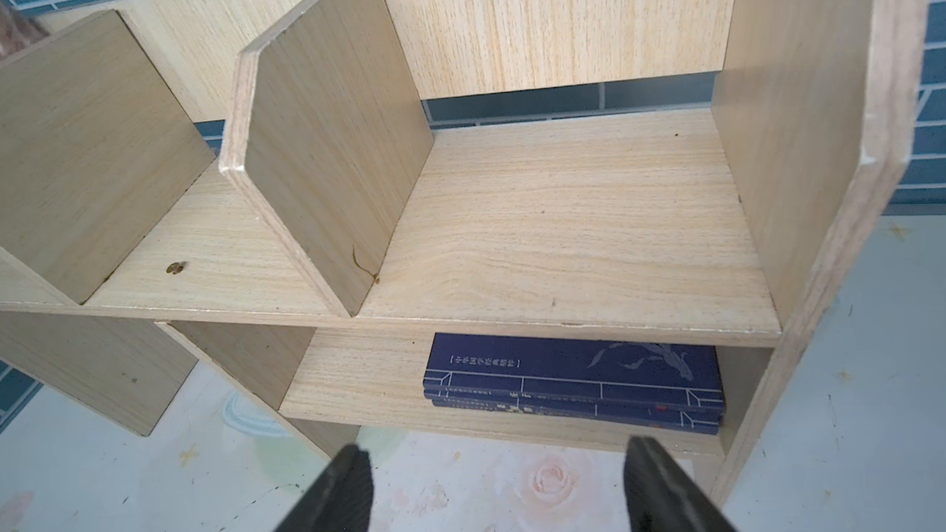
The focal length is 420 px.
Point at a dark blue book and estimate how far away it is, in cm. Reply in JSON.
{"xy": [579, 410], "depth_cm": 26.9}
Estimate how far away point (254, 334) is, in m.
0.31
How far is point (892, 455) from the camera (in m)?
0.34
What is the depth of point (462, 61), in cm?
26.2
